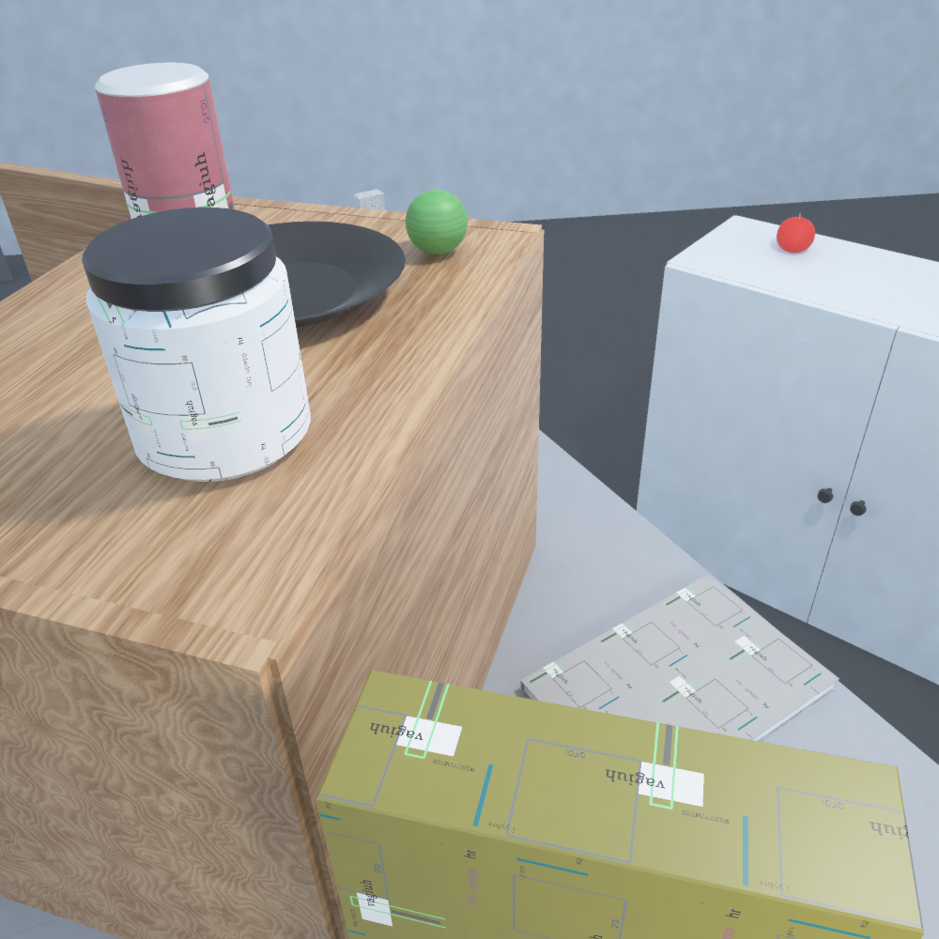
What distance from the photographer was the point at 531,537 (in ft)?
2.604

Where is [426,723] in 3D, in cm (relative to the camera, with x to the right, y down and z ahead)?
(-1.5, 9.1, 30.8)

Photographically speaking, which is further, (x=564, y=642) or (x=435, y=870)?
(x=564, y=642)

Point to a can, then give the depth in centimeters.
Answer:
(164, 137), 57.2 centimeters

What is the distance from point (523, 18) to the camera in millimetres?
3118

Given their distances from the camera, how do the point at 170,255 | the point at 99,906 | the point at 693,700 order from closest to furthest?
the point at 170,255, the point at 99,906, the point at 693,700

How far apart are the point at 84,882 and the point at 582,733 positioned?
362mm

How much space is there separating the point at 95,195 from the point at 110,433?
1.332 feet

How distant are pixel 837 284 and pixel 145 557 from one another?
143.1cm

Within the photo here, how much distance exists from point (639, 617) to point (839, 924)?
1.556 ft

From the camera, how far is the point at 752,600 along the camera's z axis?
1854 mm

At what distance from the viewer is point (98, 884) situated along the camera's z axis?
0.497 m

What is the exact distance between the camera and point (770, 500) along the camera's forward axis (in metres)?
1.701

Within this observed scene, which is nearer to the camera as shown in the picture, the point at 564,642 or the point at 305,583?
the point at 305,583

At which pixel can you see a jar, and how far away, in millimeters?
(199,341), 354 millimeters

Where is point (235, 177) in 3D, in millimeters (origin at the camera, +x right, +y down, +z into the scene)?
(-909, -1131, 3352)

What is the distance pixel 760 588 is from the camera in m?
1.830

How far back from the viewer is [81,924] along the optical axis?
0.551m

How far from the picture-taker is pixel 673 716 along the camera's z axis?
0.648m
